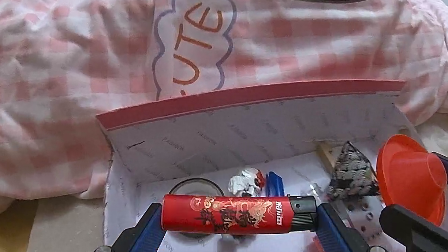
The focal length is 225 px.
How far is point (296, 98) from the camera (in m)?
0.163
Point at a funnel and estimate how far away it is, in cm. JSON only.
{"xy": [412, 179], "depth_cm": 9.7}
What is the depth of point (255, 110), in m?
0.165
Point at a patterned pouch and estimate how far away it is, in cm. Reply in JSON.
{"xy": [352, 178], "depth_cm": 16.1}
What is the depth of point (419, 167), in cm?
9.7
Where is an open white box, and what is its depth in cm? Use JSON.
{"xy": [221, 133], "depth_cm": 17.5}
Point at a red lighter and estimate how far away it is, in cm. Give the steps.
Pixel: (232, 214)
Opposite edges: (238, 235), (239, 196)
Span in pixels = sqrt((239 - 238)^2 + (235 - 196)^2) = 39 px
True span ≈ 1.9 cm
Depth = focal length * true span / span in pixels = 225 * 1.9 / 39 = 11.0 cm
